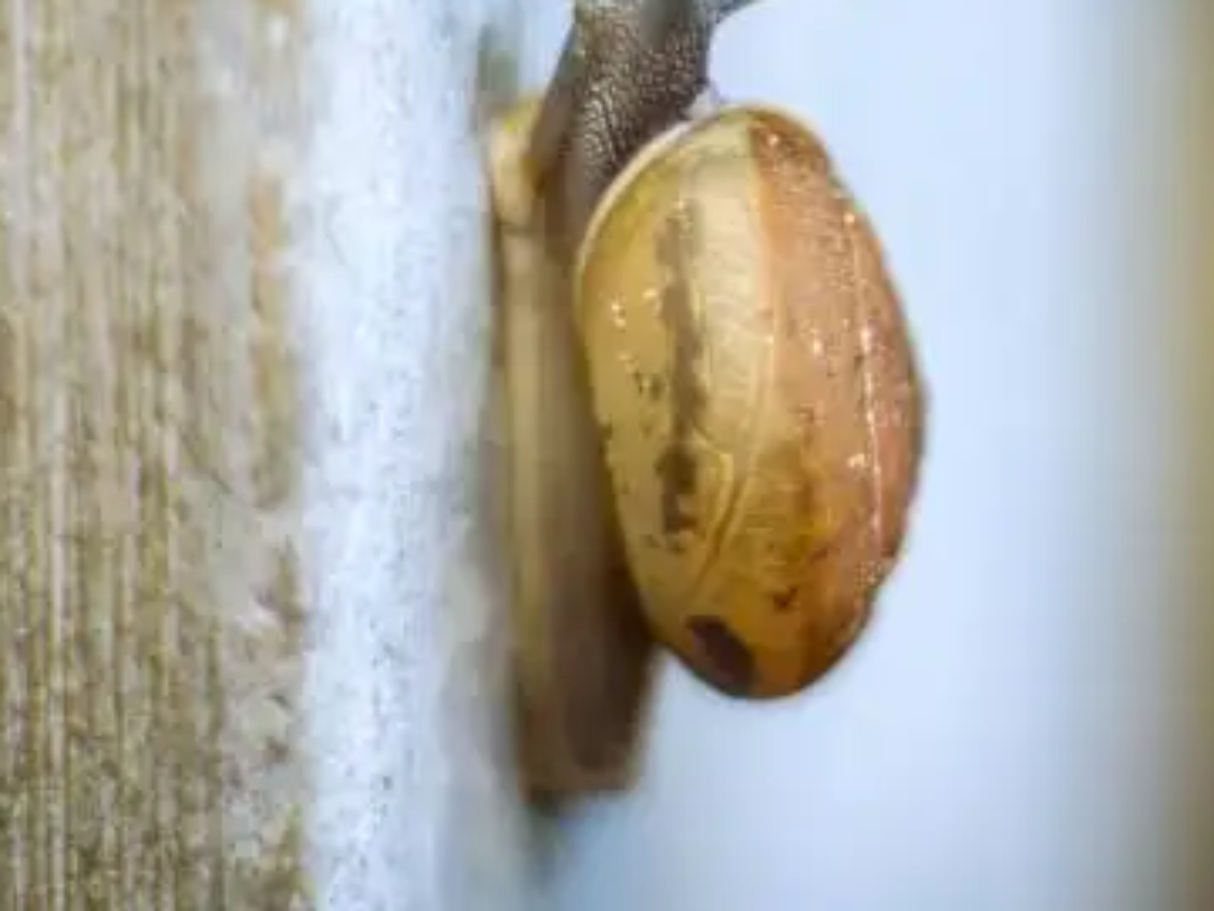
The depth of the snail shell at pixel column 751, row 394 is 0.07 metres.
The depth of the snail at pixel column 691, row 361 is 0.07 metres.
The depth of point column 213, row 270 is 0.06 metres.
The depth of point column 563, row 1 is 0.08 metres.
